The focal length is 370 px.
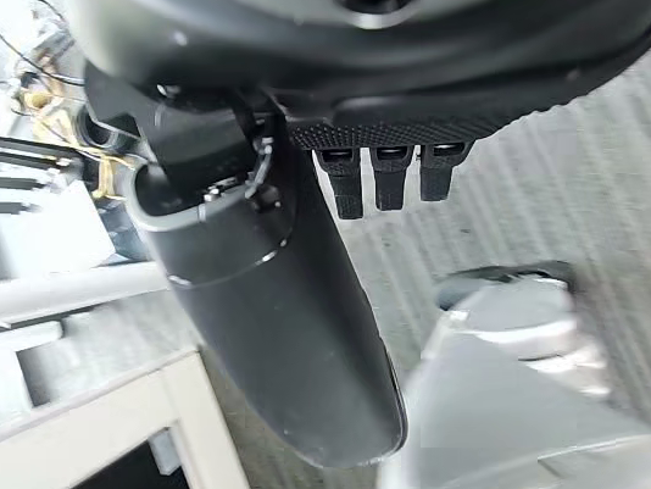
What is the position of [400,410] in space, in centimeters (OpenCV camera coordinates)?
(2.3, 5.1, 11.2)

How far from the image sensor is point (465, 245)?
1.952 feet

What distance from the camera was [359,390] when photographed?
0.096 meters

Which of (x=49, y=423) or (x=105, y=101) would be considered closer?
(x=105, y=101)

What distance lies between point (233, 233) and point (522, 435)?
17.4 cm

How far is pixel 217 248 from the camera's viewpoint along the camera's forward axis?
70 millimetres

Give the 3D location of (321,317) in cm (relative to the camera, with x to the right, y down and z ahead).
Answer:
(-0.1, 1.7, 8.4)

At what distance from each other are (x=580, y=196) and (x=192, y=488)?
80.5cm

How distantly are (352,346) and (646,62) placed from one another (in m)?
0.647

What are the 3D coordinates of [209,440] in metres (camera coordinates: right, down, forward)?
(-0.226, 0.384, 0.729)

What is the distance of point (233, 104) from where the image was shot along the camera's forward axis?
65mm

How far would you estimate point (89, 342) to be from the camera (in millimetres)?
964

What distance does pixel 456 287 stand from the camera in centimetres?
59.5

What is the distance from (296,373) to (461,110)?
0.222ft

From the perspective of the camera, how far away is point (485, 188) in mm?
575

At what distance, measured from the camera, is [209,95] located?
64 millimetres

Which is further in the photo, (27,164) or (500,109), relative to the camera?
(27,164)

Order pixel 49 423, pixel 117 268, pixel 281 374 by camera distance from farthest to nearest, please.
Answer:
pixel 117 268
pixel 49 423
pixel 281 374

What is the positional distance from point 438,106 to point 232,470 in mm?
857

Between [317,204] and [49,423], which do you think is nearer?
[317,204]

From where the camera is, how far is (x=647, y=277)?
1.657 feet

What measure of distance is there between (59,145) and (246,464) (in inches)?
33.61

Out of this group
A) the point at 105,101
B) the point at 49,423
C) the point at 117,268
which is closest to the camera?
the point at 105,101
